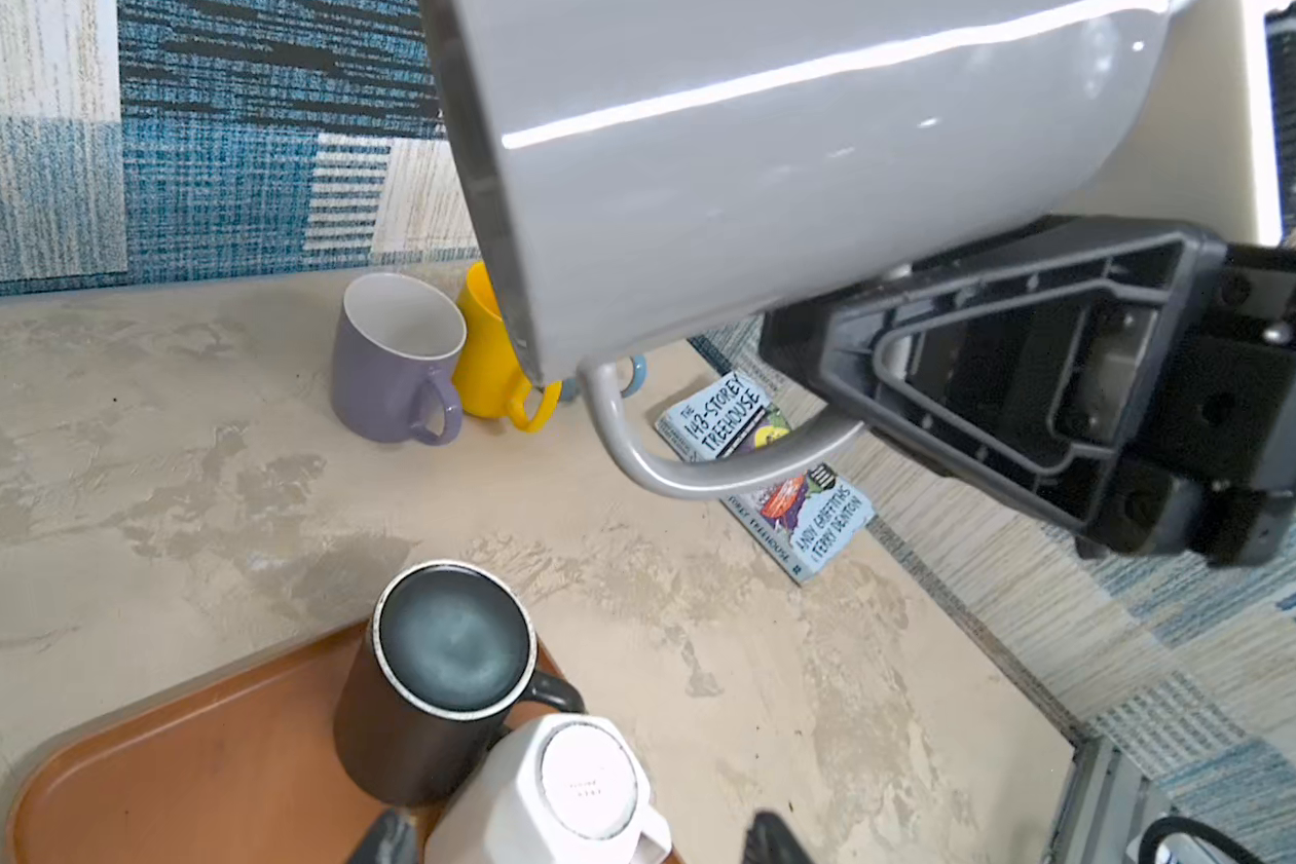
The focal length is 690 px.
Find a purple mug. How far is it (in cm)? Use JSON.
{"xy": [392, 363], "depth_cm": 46.3}
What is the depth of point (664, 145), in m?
0.10
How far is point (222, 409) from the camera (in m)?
0.48
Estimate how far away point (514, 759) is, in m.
0.30
